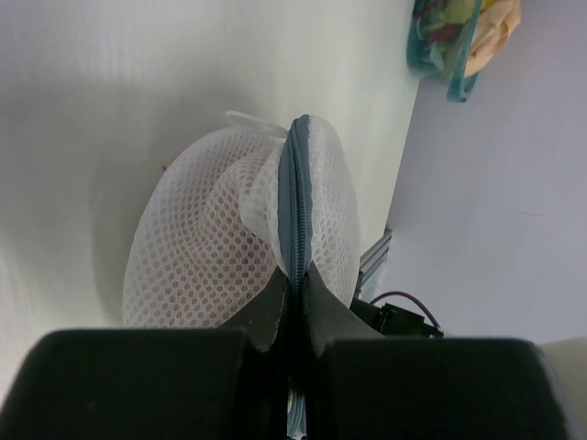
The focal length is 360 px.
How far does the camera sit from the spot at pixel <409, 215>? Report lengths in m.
~0.771 m
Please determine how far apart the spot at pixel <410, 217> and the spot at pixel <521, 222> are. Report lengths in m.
~0.206 m
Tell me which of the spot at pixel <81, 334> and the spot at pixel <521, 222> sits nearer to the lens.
the spot at pixel <81, 334>
